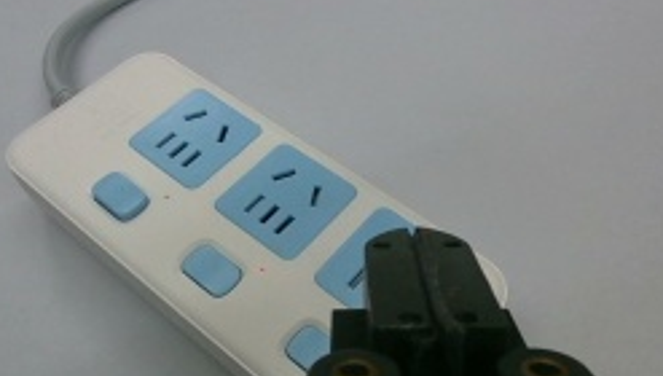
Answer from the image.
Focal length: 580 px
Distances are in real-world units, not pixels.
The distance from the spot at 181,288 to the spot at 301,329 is 4 cm.
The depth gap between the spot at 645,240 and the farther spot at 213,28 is 8 cm.
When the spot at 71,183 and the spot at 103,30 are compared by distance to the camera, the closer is the spot at 71,183.
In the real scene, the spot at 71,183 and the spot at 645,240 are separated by 20 cm, point to point.
